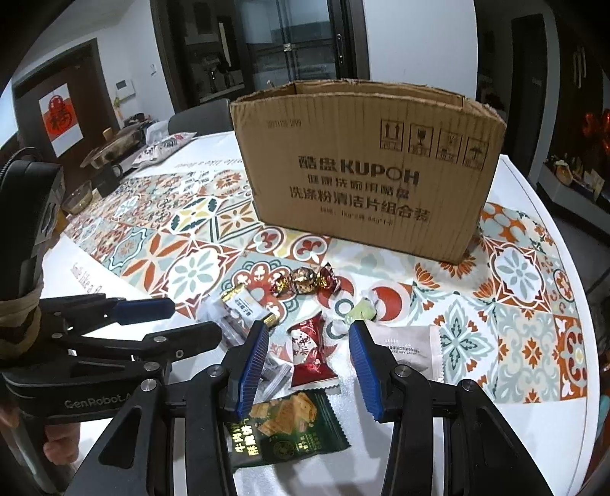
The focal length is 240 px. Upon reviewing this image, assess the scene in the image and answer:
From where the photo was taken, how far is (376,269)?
0.724 feet

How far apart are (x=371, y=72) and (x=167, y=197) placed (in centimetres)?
120.1

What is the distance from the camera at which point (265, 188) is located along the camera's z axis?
0.769 ft

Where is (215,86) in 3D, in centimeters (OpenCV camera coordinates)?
(-119.5, -225.7, 221.3)

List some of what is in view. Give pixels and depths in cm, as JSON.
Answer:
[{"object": "red sweet", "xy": [310, 357], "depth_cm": 15.2}, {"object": "pale green candy", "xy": [360, 310], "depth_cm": 17.9}, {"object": "white sachet", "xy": [411, 348], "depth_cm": 14.1}, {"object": "open cardboard box", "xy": [365, 171], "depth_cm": 17.6}, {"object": "green cracker packet", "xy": [289, 427], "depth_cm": 12.7}, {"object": "patterned tablecloth", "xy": [198, 224], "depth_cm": 31.1}]

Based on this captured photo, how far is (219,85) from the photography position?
226.6 centimetres

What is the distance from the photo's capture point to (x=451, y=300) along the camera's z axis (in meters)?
0.185

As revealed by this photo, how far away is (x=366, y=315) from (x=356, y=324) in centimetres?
6.6

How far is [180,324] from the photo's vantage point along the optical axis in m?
0.202

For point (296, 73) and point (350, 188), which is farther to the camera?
point (296, 73)

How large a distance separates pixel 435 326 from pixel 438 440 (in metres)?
0.093

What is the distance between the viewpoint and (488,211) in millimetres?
262

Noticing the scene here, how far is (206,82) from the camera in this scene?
6.723 ft

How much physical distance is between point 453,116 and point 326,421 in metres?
0.221

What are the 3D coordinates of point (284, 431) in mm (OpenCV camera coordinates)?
(-16, 110, 125)

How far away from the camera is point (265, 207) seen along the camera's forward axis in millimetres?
258

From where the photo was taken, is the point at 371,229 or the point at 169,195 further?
the point at 169,195

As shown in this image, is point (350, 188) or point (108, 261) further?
point (108, 261)
